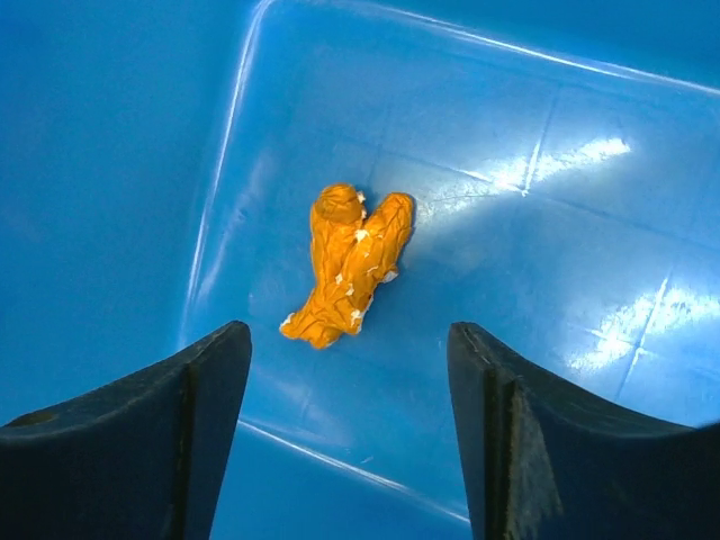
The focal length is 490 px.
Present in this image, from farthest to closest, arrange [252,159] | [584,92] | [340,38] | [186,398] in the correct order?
[252,159], [340,38], [584,92], [186,398]

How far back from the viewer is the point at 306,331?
254 millimetres

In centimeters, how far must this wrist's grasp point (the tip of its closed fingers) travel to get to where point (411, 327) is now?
11.3

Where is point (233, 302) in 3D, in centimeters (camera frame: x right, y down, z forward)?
(-7.3, 1.9, 28.4)

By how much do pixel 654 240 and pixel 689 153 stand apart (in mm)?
40

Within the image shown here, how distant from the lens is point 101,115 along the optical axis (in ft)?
0.678

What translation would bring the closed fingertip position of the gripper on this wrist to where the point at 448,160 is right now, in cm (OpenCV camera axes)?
(4.8, -7.3, 9.1)

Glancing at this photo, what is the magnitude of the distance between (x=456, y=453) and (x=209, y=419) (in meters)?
0.182

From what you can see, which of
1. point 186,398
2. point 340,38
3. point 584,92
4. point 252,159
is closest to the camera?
point 186,398

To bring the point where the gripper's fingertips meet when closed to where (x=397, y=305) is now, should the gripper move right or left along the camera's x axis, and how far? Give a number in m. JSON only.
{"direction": "right", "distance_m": 0.024}

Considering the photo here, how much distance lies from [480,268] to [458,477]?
0.115 metres

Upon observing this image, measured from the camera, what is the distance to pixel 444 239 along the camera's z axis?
0.805ft

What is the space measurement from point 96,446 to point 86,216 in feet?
0.583

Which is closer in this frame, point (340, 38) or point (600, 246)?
point (600, 246)

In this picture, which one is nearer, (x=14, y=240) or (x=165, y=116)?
(x=14, y=240)

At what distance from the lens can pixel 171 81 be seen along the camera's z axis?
0.233m

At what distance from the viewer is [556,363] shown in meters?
0.237

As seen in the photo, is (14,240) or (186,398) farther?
(14,240)

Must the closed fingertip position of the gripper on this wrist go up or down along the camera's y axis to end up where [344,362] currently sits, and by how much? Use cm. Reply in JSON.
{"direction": "down", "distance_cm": 3.3}

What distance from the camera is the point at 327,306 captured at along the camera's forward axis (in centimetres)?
24.5

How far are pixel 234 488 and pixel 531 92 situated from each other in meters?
0.245

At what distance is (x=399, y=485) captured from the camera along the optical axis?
0.270m

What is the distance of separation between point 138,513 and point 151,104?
198 mm

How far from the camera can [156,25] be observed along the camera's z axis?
0.215 meters

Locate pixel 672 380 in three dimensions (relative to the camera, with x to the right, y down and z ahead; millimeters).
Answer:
(147, 52, 224)

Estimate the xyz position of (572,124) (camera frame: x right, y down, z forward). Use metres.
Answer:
(0.098, -0.067, 0.223)

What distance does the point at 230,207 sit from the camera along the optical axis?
10.89 inches
